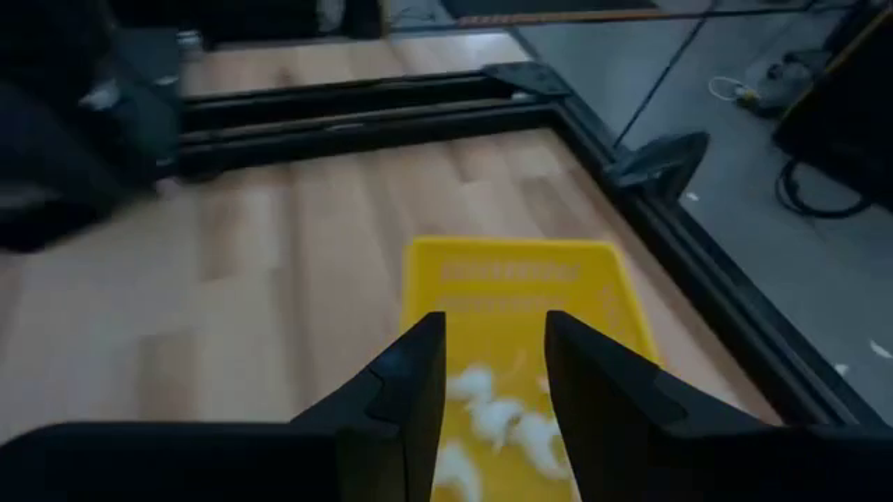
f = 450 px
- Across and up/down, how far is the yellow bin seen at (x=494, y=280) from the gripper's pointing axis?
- 0.013 meters right; 0.047 meters down.
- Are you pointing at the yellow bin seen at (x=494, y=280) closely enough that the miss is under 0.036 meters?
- no
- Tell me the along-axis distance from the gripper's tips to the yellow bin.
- Approx. 0.133 meters.
